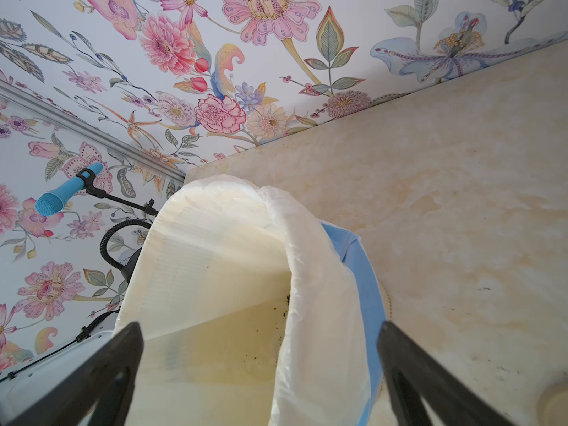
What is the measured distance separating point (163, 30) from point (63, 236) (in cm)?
66.1

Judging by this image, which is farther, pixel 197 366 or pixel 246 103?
pixel 246 103

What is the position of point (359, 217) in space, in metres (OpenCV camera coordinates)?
(0.137, 0.007, 0.464)

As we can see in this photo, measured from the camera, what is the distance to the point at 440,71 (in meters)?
0.429

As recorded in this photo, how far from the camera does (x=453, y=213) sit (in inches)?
15.07

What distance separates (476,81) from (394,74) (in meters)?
0.122

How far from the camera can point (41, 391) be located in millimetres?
305

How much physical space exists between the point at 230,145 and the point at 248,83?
10.01 inches

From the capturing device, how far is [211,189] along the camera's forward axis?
0.245 meters

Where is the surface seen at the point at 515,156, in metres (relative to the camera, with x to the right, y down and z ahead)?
(0.314, -0.074, 0.361)

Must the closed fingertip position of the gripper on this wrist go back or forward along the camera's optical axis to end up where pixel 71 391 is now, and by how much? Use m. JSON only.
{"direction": "back", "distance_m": 0.038}

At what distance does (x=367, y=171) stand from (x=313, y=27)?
0.252m

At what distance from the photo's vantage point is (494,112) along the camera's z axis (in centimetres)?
39.0

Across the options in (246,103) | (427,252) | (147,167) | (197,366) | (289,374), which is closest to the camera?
(289,374)

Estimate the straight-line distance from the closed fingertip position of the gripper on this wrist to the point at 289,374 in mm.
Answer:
52

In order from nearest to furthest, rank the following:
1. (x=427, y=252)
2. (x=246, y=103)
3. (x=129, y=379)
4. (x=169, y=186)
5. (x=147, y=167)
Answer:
(x=129, y=379)
(x=427, y=252)
(x=246, y=103)
(x=147, y=167)
(x=169, y=186)

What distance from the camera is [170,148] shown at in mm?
795

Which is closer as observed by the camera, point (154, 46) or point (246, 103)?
point (154, 46)

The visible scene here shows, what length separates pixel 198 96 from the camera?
540 millimetres

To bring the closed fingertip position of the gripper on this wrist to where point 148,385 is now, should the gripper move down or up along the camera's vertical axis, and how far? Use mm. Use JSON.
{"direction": "down", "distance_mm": 147}

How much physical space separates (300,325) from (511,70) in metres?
0.493

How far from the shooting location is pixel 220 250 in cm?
35.7

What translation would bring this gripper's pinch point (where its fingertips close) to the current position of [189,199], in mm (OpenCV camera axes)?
(-112, -64, 194)

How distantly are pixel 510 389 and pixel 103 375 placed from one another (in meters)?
0.409

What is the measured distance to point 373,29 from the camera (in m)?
0.372

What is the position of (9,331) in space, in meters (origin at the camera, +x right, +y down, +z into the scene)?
(-0.738, 0.299, 0.572)

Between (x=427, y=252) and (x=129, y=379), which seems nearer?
(x=129, y=379)
